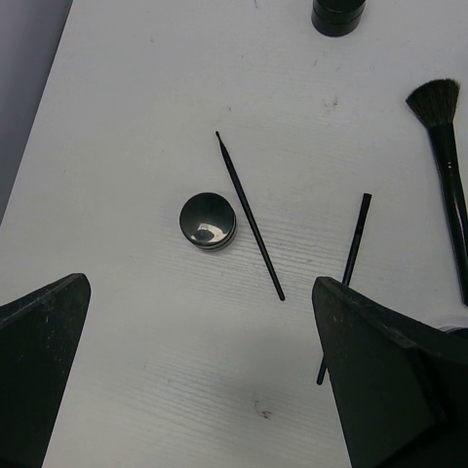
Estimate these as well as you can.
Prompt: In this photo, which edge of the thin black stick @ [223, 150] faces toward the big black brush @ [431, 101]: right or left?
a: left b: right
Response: b

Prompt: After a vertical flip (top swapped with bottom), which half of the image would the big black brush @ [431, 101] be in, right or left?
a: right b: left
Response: a

